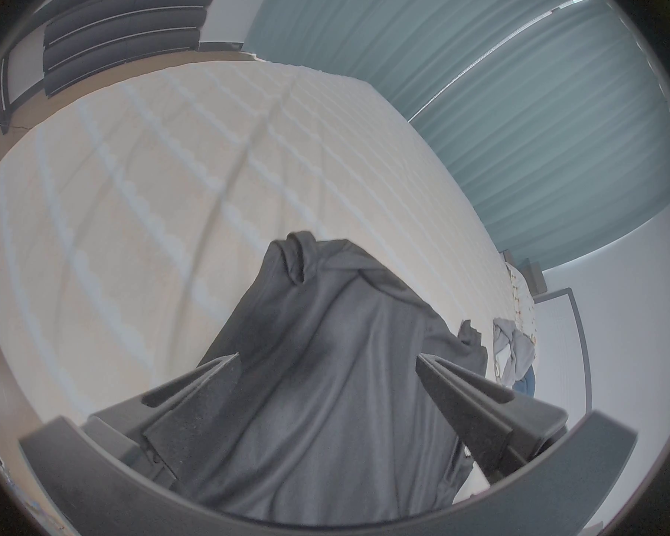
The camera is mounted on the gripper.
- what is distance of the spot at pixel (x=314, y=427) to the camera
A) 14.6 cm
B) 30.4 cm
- A
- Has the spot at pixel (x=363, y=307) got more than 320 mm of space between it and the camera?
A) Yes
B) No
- B
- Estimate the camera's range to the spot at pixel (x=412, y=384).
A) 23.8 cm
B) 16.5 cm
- A
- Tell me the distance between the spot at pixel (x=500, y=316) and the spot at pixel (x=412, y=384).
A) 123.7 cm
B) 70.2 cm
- B
